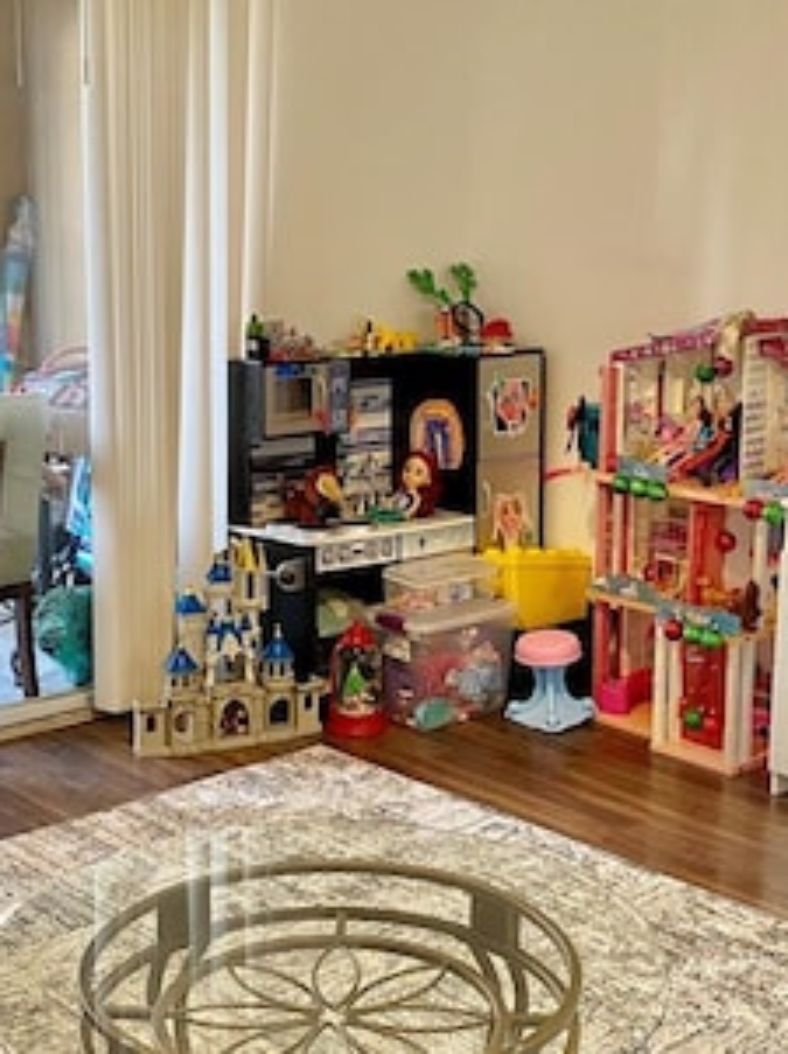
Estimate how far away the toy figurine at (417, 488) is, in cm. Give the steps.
Opposite edges: (420, 450), (419, 517)
True span ~ 19.5 cm
Span in the image = sqrt((420 - 419)**2 + (517 - 450)**2) = 67 px
Focal length ~ 1670 px
Distance = focal length * true span / span in the image = 1670 * 19.5 / 67 = 486.0 cm
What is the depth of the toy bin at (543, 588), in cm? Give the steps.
Opposite edges: (481, 557), (590, 557)
True span ~ 31.5 cm
Span in the image = 590 - 481 = 109 px
Distance = focal length * true span / span in the image = 1670 * 31.5 / 109 = 482.6 cm
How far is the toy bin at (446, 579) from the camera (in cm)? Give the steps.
Opposite edges: (383, 592), (494, 572)
True span ~ 31.4 cm
Span in the image = sqrt((494 - 383)**2 + (592 - 572)**2) = 113 px
Distance = focal length * true span / span in the image = 1670 * 31.4 / 113 = 464.1 cm
